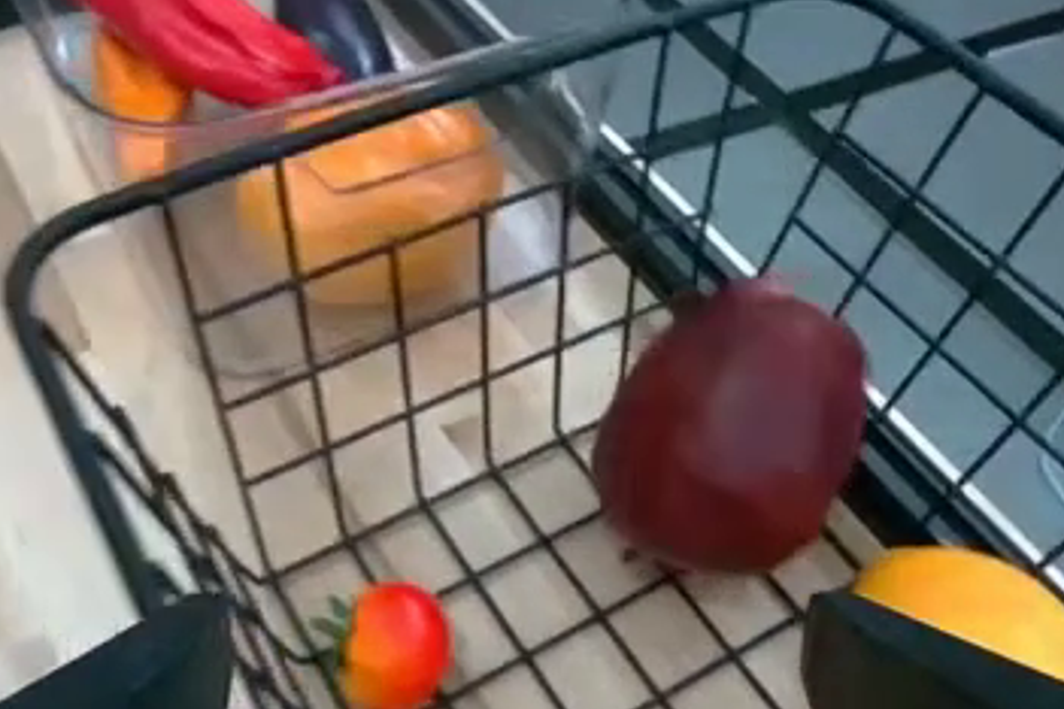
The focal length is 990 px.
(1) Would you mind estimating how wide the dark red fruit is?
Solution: 2.5 inches, roughly.
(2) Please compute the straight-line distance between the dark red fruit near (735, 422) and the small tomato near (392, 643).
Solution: Approximately 4.1 inches.
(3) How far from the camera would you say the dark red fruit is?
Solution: Roughly 9.9 inches.
